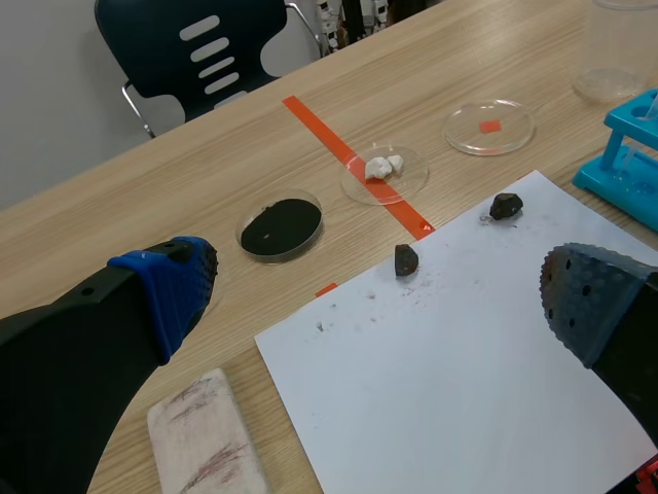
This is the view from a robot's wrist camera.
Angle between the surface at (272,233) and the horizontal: 3 deg
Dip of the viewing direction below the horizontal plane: 49 deg
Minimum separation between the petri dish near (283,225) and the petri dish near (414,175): 1.2 inches
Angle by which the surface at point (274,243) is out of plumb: 87 deg
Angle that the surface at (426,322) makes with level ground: 0 deg
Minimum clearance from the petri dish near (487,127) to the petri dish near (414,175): 1.4 inches
